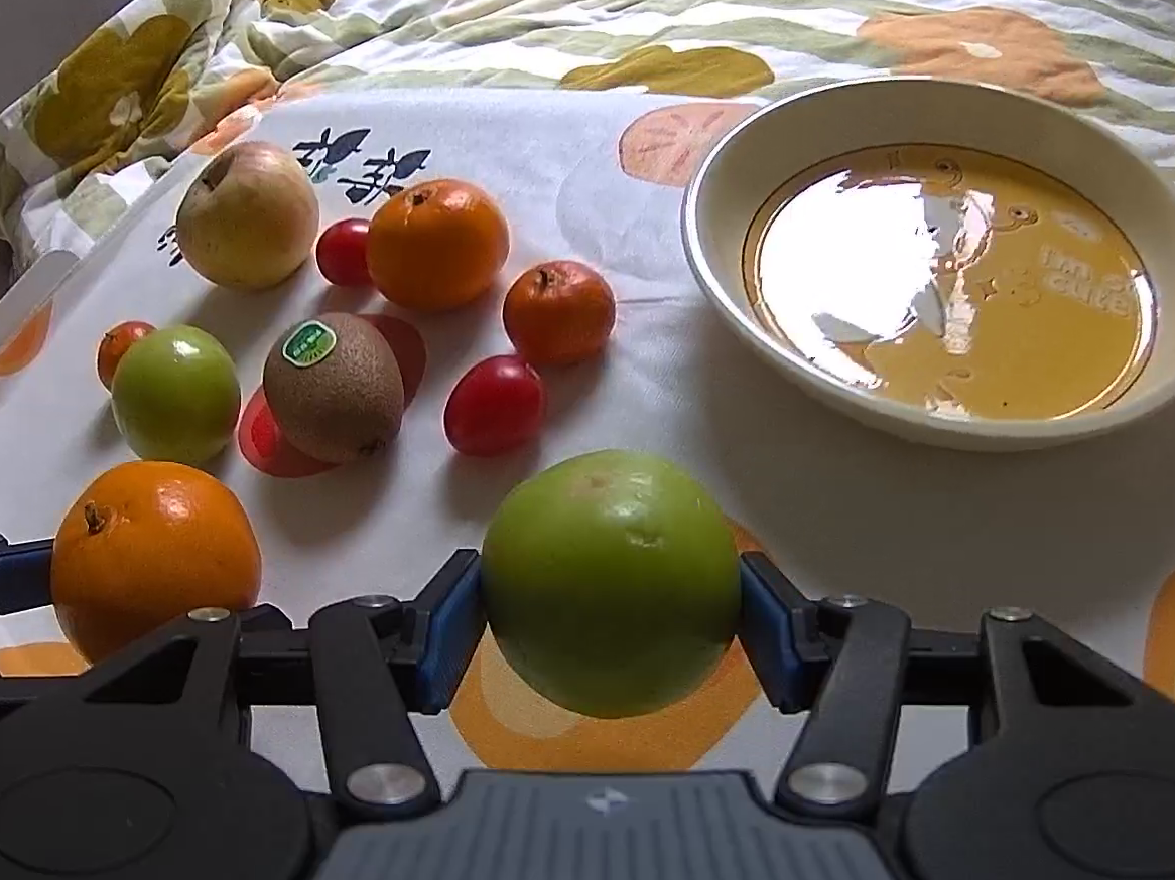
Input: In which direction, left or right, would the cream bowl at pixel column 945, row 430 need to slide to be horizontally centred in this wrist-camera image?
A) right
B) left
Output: B
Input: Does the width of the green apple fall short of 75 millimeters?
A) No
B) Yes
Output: B
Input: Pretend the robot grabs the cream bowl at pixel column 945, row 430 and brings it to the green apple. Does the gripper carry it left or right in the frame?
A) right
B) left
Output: B
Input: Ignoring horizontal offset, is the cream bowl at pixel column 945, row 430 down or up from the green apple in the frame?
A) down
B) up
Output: B
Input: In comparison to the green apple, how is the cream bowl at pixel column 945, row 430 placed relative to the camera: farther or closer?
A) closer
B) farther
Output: B
